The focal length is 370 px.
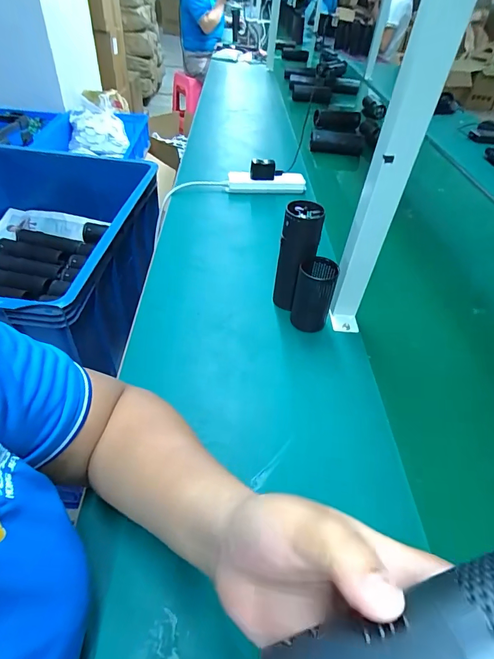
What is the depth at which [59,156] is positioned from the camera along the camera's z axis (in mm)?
959

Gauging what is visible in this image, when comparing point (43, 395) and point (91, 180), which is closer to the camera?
point (43, 395)

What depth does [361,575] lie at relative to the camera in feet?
0.445

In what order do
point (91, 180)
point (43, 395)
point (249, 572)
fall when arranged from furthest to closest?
1. point (91, 180)
2. point (43, 395)
3. point (249, 572)

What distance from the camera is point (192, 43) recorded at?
2.345 meters

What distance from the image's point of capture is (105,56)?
82.00 inches

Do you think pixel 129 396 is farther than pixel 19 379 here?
Yes

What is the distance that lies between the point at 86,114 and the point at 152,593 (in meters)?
1.963

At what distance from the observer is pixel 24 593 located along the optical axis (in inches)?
8.13

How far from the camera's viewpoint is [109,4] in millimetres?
1981

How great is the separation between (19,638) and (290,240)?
475mm

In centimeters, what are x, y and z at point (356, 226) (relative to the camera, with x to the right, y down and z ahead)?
(15.0, -14.2, 51.2)

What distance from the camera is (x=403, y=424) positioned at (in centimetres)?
75.1

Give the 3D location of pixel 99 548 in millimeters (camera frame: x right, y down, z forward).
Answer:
(-137, 204, 346)

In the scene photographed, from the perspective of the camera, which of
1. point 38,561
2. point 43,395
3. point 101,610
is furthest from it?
point 101,610

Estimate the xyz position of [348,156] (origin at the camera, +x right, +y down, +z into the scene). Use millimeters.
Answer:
(317, -543, 1164)

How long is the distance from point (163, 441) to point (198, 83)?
107.64 inches

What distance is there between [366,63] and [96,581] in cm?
282.5

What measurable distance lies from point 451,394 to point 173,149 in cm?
185.9

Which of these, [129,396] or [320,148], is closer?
[129,396]

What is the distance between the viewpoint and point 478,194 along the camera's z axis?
99.2 cm

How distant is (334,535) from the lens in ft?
0.487

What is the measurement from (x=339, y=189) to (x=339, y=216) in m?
0.085
